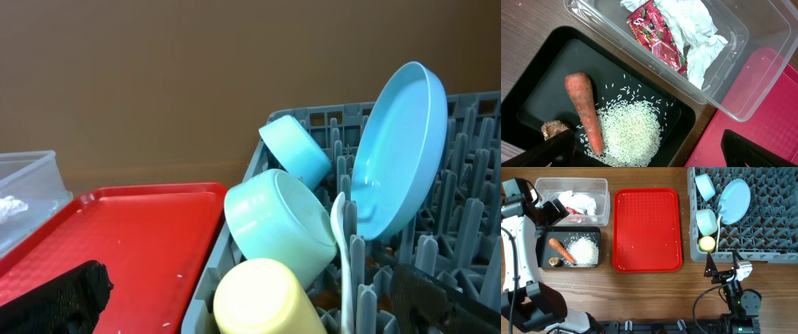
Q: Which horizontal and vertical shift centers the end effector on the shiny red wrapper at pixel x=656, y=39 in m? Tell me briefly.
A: Jog 0.012 metres right and 0.027 metres up.
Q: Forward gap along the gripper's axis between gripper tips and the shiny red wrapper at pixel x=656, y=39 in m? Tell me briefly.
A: It's 0.198 metres.
